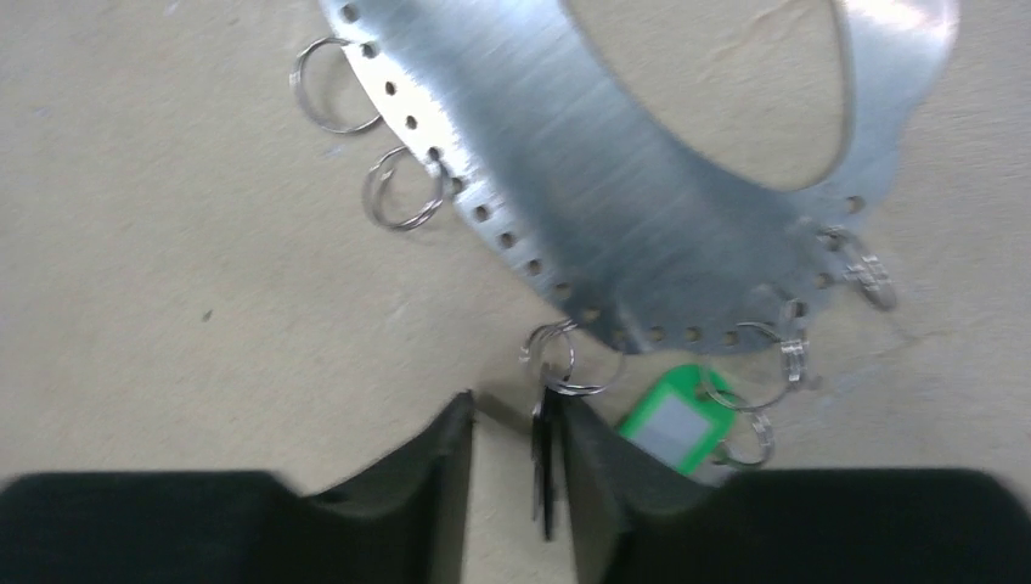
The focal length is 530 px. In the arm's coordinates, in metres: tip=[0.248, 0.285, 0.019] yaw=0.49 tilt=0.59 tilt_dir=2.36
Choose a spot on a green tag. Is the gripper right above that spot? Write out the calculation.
Green tag: at (677, 425)
Where the gripper would land: (521, 385)
Gap right in the picture: about 0.045 m
Gap up in the picture: about -0.008 m
Picture right, in the arm's axes = (cos(yaw), sin(yaw)) = (cos(0.49), sin(0.49)) = (0.882, 0.471)
Picture up, in the arm's axes = (-sin(yaw), cos(yaw)) = (-0.471, 0.882)
Move = gap right * picture right + gap up * picture up = 0.045 * (0.882, 0.471) + (-0.008) * (-0.471, 0.882) = (0.043, 0.014) m
New position = tip + move = (0.248, 0.285) + (0.043, 0.014) = (0.291, 0.299) m
Length of the move = sqrt(0.043^2 + 0.014^2) = 0.045 m
Lined up (within 0.02 m)? 0.045 >= 0.02, so no
